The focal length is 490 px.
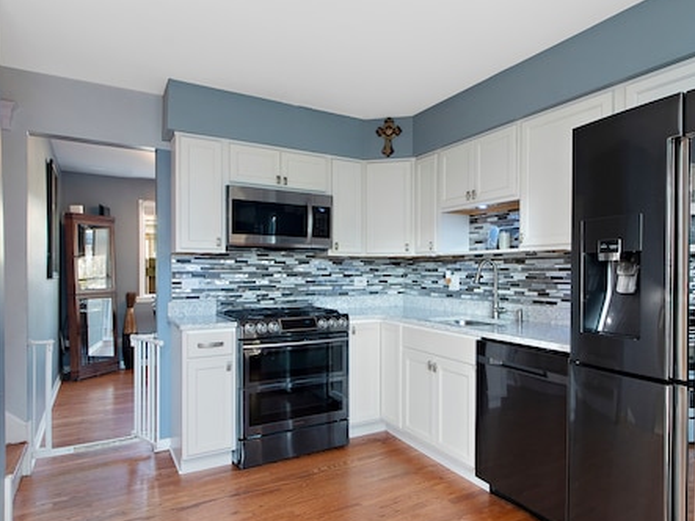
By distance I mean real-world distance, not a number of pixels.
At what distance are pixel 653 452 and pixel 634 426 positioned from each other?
10 centimetres

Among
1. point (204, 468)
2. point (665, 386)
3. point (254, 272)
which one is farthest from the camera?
point (254, 272)

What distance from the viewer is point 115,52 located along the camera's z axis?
287 cm

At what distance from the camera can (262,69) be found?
3037 mm

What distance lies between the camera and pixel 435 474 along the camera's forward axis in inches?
113

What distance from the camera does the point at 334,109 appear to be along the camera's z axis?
3.67 metres

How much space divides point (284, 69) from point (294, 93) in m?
0.38

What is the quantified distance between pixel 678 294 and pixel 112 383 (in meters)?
5.46

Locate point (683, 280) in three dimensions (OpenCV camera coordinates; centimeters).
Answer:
(108, 6, 146)

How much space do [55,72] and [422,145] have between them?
2.38 m

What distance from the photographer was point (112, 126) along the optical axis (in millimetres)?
3382

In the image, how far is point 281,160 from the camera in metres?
3.58

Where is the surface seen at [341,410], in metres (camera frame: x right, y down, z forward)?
(-0.03, 1.03, 3.37)

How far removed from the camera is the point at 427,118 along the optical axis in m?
3.64

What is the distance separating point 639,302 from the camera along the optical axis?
1620mm

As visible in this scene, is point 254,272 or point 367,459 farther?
point 254,272

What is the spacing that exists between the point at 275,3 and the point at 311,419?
242cm

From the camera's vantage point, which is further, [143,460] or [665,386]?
[143,460]

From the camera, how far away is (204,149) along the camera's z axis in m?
3.35

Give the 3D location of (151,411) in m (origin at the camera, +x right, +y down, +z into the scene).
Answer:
(-1.31, 1.03, 3.46)

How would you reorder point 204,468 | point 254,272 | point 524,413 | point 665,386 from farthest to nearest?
point 254,272, point 204,468, point 524,413, point 665,386

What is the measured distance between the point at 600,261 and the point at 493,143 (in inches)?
54.4
